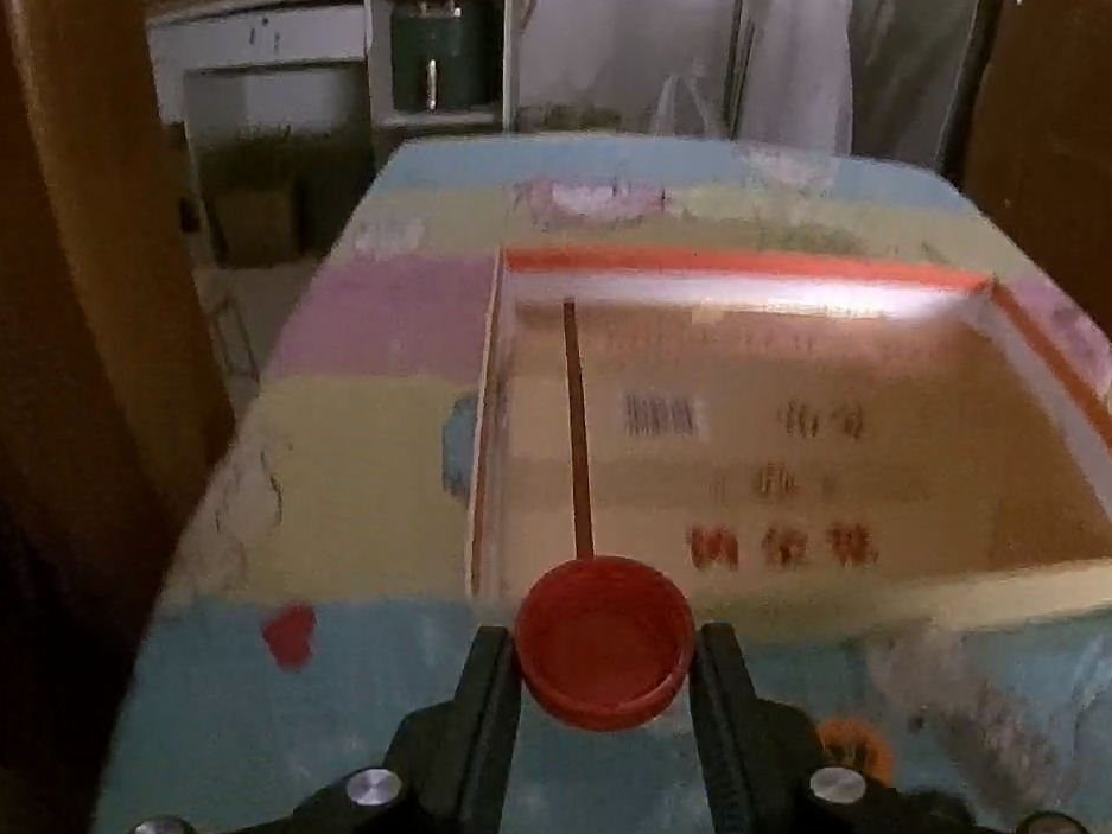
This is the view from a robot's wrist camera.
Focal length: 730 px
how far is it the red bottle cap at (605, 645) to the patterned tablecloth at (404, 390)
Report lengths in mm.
Looks like 237 mm.
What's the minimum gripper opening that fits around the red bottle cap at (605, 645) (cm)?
Maybe 3.0 cm.
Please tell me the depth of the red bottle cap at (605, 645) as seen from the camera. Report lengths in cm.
I'd say 12.0 cm.
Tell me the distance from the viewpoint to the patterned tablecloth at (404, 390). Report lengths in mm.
Depth: 328 mm.
